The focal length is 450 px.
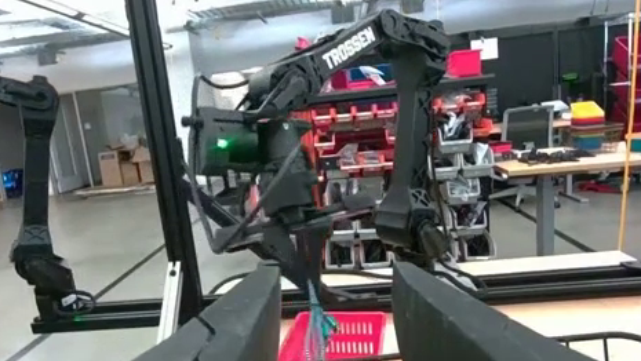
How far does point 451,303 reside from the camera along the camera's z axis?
81mm

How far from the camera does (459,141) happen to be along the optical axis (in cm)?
214.1

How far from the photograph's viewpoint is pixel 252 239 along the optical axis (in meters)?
0.501

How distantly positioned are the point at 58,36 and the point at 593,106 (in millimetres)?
5247

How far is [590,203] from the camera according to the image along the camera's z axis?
4080 millimetres

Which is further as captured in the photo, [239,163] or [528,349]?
[239,163]

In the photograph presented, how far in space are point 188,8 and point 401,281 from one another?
5299 mm

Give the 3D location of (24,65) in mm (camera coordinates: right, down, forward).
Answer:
(-3443, -1338, 4989)

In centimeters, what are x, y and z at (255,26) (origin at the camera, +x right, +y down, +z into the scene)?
(-74.7, -174.1, 510.9)

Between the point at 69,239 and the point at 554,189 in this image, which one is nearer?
the point at 554,189

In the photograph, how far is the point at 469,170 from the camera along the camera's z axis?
84.59 inches

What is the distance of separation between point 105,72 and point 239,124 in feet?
17.385

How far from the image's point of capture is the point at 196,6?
4820mm

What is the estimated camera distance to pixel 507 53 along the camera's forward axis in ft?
15.842

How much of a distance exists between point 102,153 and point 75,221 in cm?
91.5

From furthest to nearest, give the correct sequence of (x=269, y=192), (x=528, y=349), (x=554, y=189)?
(x=554, y=189) → (x=269, y=192) → (x=528, y=349)

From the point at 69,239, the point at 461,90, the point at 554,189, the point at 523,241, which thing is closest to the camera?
the point at 461,90

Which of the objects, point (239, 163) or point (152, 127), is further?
point (152, 127)

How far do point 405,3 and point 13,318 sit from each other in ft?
15.367

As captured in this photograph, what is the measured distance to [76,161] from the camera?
16.803 ft

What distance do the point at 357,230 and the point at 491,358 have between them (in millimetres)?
2252

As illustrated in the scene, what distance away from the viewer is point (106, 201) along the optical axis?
5.102m

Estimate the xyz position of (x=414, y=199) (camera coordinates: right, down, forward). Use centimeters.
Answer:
(13.2, 2.7, 64.8)
